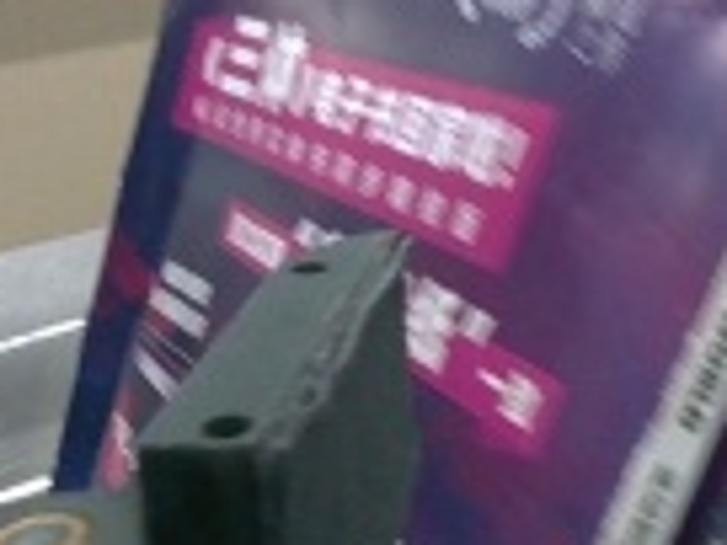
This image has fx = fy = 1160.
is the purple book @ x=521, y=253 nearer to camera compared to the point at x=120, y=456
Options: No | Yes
Yes
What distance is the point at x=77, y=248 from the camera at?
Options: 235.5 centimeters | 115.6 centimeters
235.5 centimeters
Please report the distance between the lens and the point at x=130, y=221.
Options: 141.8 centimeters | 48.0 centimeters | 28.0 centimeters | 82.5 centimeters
28.0 centimeters
